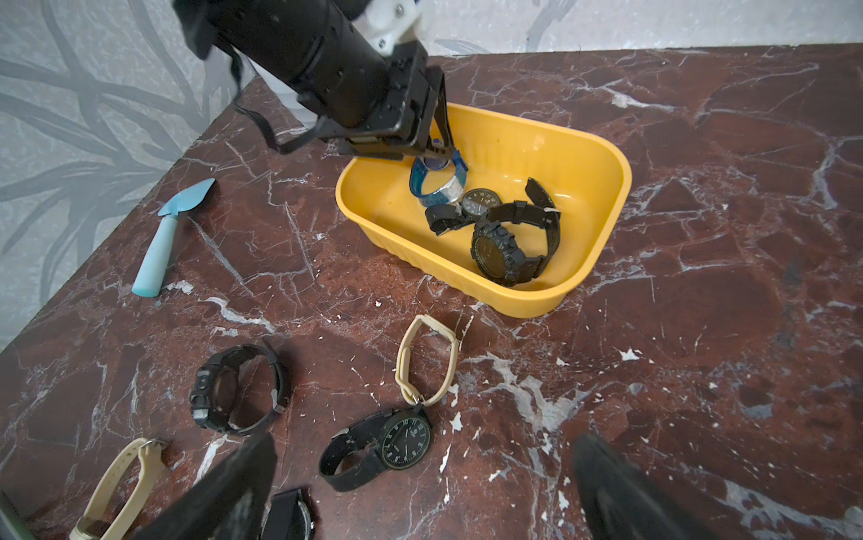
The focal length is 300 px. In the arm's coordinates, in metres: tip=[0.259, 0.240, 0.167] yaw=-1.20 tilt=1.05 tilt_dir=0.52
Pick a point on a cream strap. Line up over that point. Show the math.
Cream strap: pixel (411, 394)
Where the gripper would land: (474, 467)
Gap right in the image ~ -0.043 m
Gap up in the image ~ 0.045 m
Image right, in the arm's axes = (cos(yaw), sin(yaw)) = (cos(-1.20), sin(-1.20)) = (0.362, -0.932)
Image up, in the arm's axes = (-sin(yaw), cos(yaw)) = (0.932, 0.362)
Move = gap right * image right + gap up * image up = -0.043 * (0.362, -0.932) + 0.045 * (0.932, 0.362) = (0.026, 0.056) m
Goal = tip + move = (0.259, 0.240) + (0.026, 0.056) = (0.285, 0.296) m
Distance to move = sqrt(0.026**2 + 0.056**2) = 0.062 m
Already lined up (within 0.02 m)? 0.062 >= 0.02, so no
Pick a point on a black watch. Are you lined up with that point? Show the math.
Black watch: pixel (508, 267)
Where the gripper would land: (474, 467)
Gap right in the image ~ 0.042 m
Gap up in the image ~ 0.131 m
Image right, in the arm's axes = (cos(yaw), sin(yaw)) = (cos(-1.20), sin(-1.20)) = (0.362, -0.932)
Image up, in the arm's axes = (-sin(yaw), cos(yaw)) = (0.932, 0.362)
Move = gap right * image right + gap up * image up = 0.042 * (0.362, -0.932) + 0.131 * (0.932, 0.362) = (0.137, 0.008) m
Goal = tip + move = (0.259, 0.240) + (0.137, 0.008) = (0.396, 0.248) m
Distance to move = sqrt(0.137**2 + 0.008**2) = 0.137 m
Lined up (within 0.02 m)? 0.137 >= 0.02, so no
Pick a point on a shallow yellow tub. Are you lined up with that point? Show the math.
Shallow yellow tub: pixel (510, 149)
Where the gripper would land: (474, 467)
Gap right in the image ~ 0.064 m
Gap up in the image ~ 0.264 m
Image right, in the arm's axes = (cos(yaw), sin(yaw)) = (cos(-1.20), sin(-1.20)) = (0.362, -0.932)
Image up, in the arm's axes = (-sin(yaw), cos(yaw)) = (0.932, 0.362)
Move = gap right * image right + gap up * image up = 0.064 * (0.362, -0.932) + 0.264 * (0.932, 0.362) = (0.269, 0.036) m
Goal = tip + move = (0.259, 0.240) + (0.269, 0.036) = (0.528, 0.276) m
Distance to move = sqrt(0.269**2 + 0.036**2) = 0.271 m
Lined up (within 0.02 m)? 0.271 >= 0.02, so no
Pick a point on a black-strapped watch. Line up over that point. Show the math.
Black-strapped watch: pixel (217, 377)
Where the gripper would land: (474, 467)
Gap right in the image ~ -0.211 m
Gap up in the image ~ 0.059 m
Image right, in the arm's axes = (cos(yaw), sin(yaw)) = (cos(-1.20), sin(-1.20)) = (0.362, -0.932)
Image up, in the arm's axes = (-sin(yaw), cos(yaw)) = (0.932, 0.362)
Move = gap right * image right + gap up * image up = -0.211 * (0.362, -0.932) + 0.059 * (0.932, 0.362) = (-0.021, 0.218) m
Goal = tip + move = (0.259, 0.240) + (-0.021, 0.218) = (0.238, 0.458) m
Distance to move = sqrt((-0.021)**2 + 0.218**2) = 0.219 m
Already lined up (within 0.02 m)? 0.219 >= 0.02, so no
